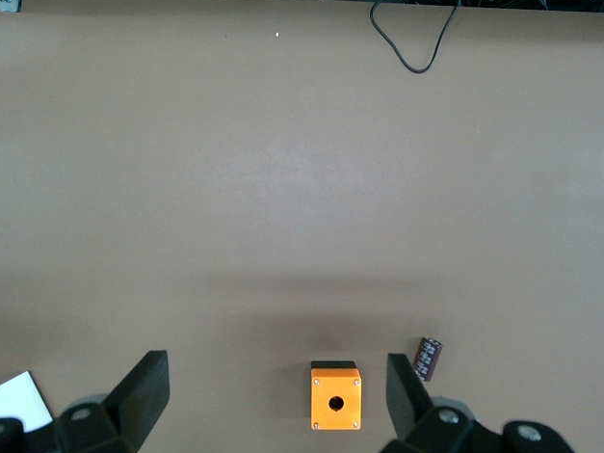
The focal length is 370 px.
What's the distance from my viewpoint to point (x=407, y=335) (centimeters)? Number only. 59.5
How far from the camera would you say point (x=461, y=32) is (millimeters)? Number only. 580
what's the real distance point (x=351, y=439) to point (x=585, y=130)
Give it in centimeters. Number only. 62.4
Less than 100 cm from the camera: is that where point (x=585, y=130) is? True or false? True
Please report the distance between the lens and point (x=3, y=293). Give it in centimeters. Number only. 59.3
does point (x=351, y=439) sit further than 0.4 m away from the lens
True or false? True
